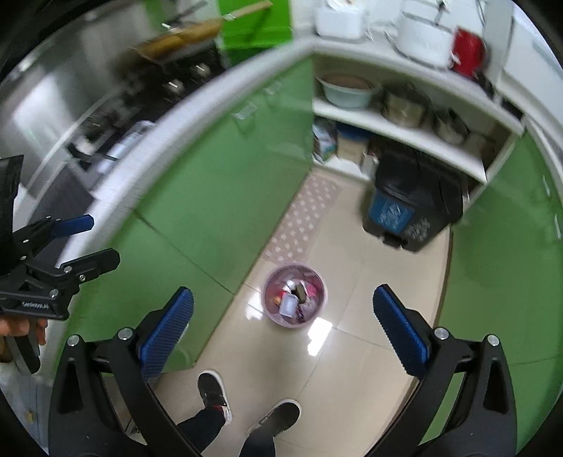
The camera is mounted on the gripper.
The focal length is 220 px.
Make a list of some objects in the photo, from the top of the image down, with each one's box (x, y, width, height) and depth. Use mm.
1. black gas stove: [67, 40, 158, 150], 492 mm
2. stainless steel pot: [381, 83, 50, 45], 737 mm
3. stainless steel pot: [435, 109, 35, 37], 689 mm
4. black trash bin: [363, 151, 100, 101], 699 mm
5. polka dot floor mat: [261, 173, 79, 93], 1077 mm

